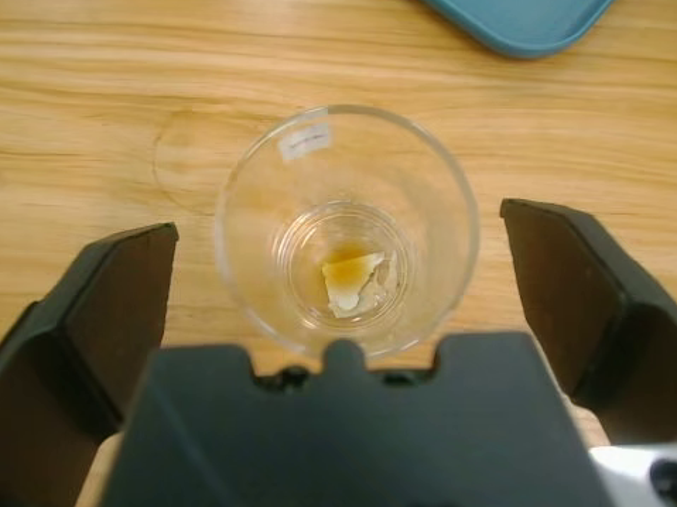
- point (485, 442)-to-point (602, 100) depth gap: 162 millimeters
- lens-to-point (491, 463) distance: 44 millimeters
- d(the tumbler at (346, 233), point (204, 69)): 113 millimeters
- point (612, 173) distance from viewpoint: 201 millimeters
